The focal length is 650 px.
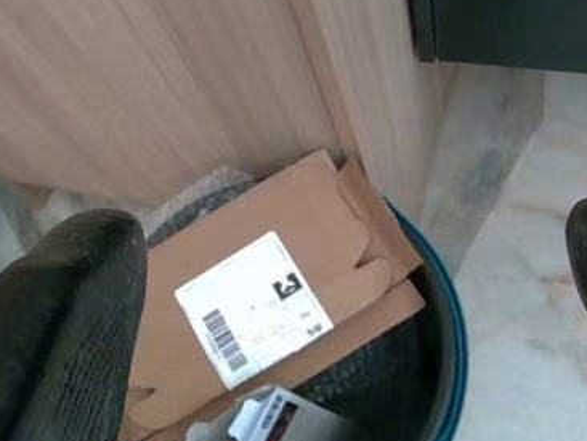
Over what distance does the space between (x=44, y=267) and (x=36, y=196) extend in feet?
3.200

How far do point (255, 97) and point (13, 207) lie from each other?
646 mm

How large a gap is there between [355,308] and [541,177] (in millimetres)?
414

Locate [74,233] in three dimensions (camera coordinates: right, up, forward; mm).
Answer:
(-27, -1, 81)

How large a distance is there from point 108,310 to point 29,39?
522mm

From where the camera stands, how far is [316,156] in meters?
0.540

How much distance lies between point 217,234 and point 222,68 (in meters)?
0.137

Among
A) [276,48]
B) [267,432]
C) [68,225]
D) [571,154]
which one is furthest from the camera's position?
[571,154]

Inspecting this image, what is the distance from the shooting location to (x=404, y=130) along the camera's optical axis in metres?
0.641

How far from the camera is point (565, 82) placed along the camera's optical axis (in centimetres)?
84.9

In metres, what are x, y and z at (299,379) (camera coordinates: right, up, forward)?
(0.004, -0.122, 0.508)

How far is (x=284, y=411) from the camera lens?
500 mm

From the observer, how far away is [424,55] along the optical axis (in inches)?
24.02

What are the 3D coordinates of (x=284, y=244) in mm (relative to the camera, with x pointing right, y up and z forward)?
(-8, -18, 526)

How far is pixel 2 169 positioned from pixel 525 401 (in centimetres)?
75.8

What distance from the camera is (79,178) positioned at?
0.877m

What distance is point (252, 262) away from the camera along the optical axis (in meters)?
0.527

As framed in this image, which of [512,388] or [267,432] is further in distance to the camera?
[512,388]

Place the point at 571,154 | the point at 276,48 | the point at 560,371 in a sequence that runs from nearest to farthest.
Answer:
the point at 276,48 < the point at 560,371 < the point at 571,154

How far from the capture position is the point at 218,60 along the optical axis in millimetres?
469

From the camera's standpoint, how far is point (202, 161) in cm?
64.9

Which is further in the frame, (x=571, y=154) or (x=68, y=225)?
(x=571, y=154)

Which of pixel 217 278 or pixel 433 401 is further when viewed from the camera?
pixel 217 278
